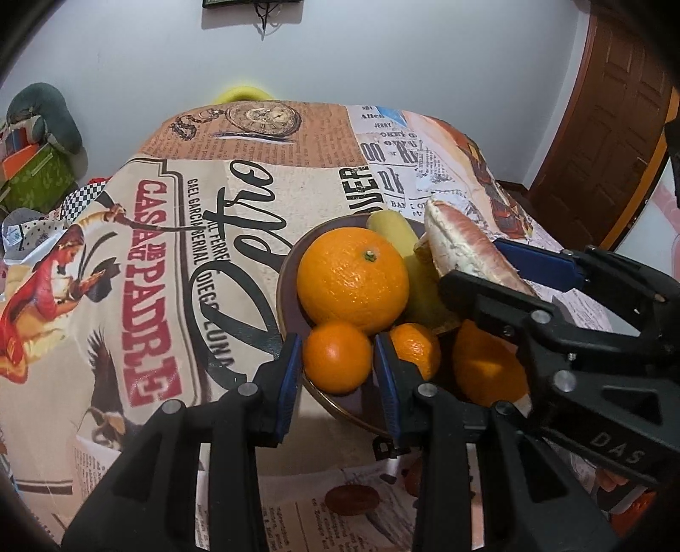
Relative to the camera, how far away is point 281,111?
1.274 feet

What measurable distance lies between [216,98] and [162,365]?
3.804ft

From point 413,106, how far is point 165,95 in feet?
3.882

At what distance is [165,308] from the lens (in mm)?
150

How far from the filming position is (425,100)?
3.555 ft

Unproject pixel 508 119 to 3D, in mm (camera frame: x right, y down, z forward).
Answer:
(1093, -1008, 1229)

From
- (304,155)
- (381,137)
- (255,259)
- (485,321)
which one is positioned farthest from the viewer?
(381,137)

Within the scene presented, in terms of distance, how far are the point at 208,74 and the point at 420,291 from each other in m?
1.186

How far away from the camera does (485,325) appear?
0.082 meters

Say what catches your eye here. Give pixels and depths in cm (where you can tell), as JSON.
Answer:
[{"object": "dark plate", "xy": [285, 280], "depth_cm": 16.3}, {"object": "wooden door", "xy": [607, 127]}, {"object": "printed retro newspaper cloth", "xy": [169, 254], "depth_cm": 18.9}, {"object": "small mandarin", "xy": [337, 356], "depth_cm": 11.1}]

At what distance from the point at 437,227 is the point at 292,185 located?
21.8cm

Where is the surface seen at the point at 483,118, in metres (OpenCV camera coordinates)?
(0.866, -0.942, 1.211)

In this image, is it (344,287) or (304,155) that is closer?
(344,287)

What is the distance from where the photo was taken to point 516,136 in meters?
1.340

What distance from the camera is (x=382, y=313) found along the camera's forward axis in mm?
135

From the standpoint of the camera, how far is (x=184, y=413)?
2.37 inches

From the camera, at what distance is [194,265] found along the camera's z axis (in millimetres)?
183

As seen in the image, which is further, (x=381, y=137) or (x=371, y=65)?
(x=371, y=65)
